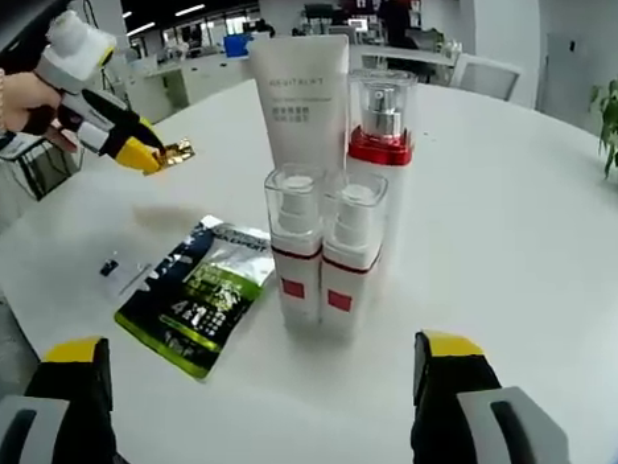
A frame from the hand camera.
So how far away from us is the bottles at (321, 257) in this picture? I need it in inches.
~6.1 in
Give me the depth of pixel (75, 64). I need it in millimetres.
~158 mm
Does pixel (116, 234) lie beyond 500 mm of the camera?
nope
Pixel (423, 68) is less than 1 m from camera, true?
nope
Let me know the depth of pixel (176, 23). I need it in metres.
~3.823 m
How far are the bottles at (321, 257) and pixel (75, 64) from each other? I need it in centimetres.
~27.9 cm
